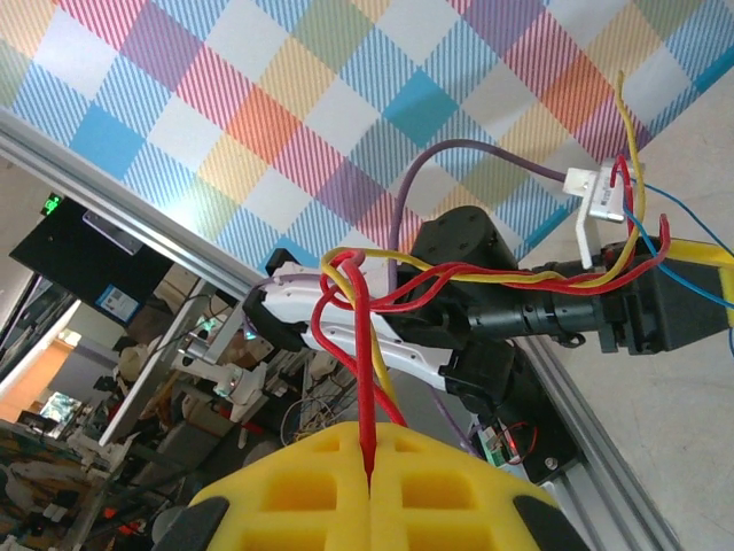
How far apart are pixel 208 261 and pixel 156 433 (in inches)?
149.18

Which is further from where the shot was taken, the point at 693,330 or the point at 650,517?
the point at 650,517

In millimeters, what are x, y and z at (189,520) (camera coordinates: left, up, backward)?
(23, -32, -59)

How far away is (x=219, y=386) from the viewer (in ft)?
4.541

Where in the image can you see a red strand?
(364, 380)

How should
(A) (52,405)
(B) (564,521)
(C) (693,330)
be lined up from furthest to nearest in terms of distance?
(A) (52,405) > (C) (693,330) > (B) (564,521)

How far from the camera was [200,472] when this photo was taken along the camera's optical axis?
362.8 centimetres

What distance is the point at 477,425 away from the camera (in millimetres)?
643

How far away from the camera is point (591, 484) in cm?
47.1

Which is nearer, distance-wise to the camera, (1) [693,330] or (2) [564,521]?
(2) [564,521]

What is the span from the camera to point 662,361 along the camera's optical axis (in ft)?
1.584

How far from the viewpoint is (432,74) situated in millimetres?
675

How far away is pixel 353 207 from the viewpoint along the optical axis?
0.772 metres

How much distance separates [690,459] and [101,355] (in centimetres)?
434.9

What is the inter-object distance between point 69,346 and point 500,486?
449.0cm

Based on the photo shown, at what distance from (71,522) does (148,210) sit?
281.5cm

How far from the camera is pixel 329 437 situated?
0.083m

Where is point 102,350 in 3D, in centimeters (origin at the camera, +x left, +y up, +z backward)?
(225.3, -63.9, -389.2)
